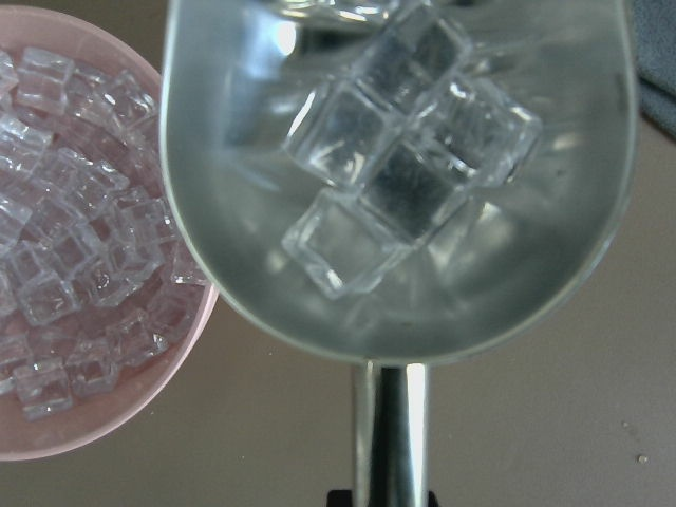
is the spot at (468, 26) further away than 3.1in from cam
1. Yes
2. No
1
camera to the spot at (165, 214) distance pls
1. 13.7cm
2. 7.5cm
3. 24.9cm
3
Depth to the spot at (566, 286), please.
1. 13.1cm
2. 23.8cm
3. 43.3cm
1
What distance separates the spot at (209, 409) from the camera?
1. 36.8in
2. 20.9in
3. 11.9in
3
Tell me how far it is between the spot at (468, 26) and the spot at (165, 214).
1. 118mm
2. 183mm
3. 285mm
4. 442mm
2
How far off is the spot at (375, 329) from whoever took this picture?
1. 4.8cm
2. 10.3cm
2
